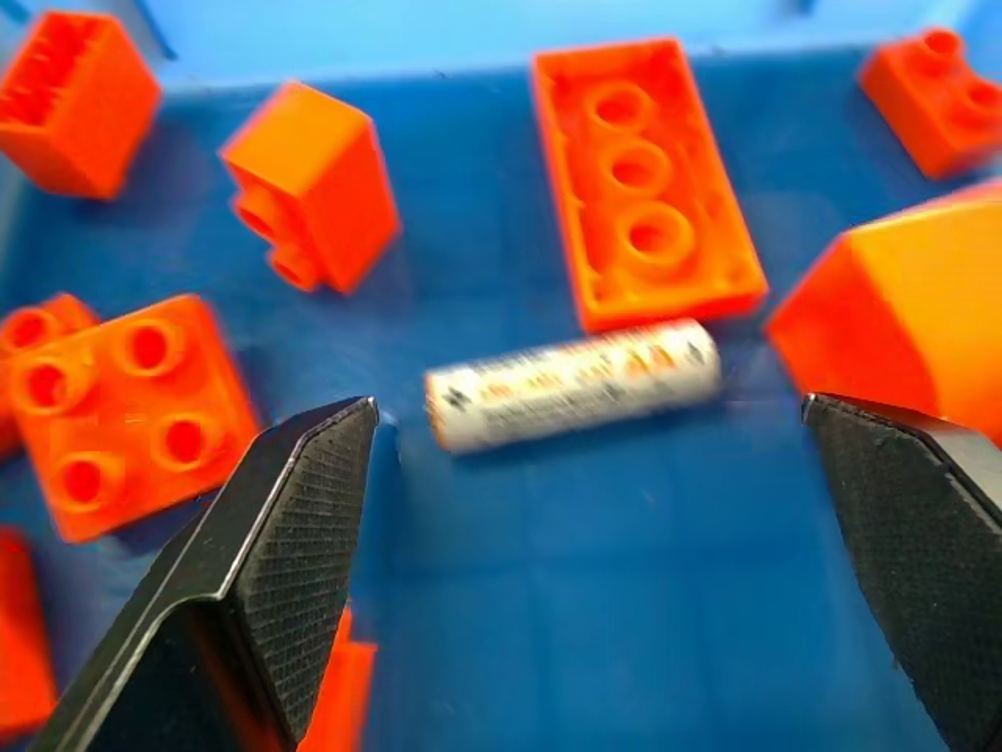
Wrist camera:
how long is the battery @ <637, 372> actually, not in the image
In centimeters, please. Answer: 5.1 centimeters
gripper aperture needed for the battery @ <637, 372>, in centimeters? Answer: 1.4 centimeters
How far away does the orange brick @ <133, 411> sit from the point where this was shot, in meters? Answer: 0.100 meters
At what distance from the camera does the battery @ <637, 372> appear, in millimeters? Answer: 105 millimeters
